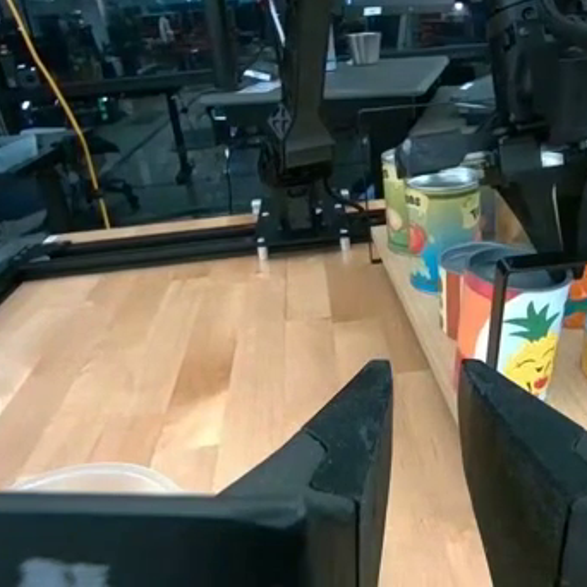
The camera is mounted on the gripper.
The remaining forward travel before the fingers are even with the tall pineapple can @ [510, 320] is 7.5in.
The lateral move that lines the hand up with the tall pineapple can @ [510, 320] is 2.7in right.
